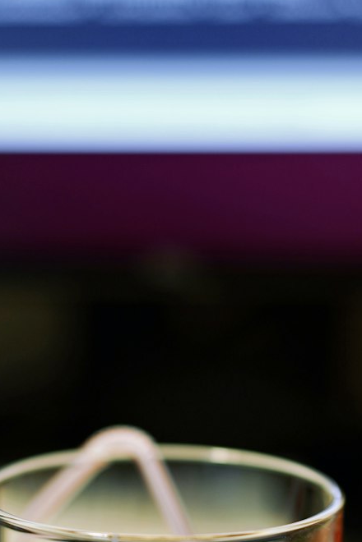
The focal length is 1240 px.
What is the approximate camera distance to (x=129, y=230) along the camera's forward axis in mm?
520

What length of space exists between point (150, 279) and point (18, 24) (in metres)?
0.11

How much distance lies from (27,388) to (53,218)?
182 millimetres

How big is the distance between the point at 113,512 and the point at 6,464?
0.18 m

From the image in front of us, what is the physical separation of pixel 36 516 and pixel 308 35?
0.84ft

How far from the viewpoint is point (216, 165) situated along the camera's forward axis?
51 centimetres

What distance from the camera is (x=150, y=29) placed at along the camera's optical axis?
19.5 inches

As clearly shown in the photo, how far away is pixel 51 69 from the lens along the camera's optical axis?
0.50m

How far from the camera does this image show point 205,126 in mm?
506

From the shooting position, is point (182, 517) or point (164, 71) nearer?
point (182, 517)

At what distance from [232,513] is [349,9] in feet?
0.74

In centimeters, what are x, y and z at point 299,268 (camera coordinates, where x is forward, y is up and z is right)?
(52, 0, 5)

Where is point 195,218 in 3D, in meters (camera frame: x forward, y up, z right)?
(0.52, 0.02, 0.01)

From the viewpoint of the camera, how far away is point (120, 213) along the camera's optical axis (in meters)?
0.52

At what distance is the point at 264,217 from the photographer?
1.71 ft

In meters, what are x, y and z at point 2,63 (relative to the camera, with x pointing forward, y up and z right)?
(0.49, 0.08, -0.07)

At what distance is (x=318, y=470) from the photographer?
590 millimetres

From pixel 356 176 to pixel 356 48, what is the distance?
5cm

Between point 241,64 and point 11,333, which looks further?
point 11,333

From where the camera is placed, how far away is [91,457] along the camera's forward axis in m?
0.32

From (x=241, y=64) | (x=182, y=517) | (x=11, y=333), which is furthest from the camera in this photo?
(x=11, y=333)

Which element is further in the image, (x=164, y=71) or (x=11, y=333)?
(x=11, y=333)

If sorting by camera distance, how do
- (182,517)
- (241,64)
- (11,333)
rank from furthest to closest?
1. (11,333)
2. (241,64)
3. (182,517)
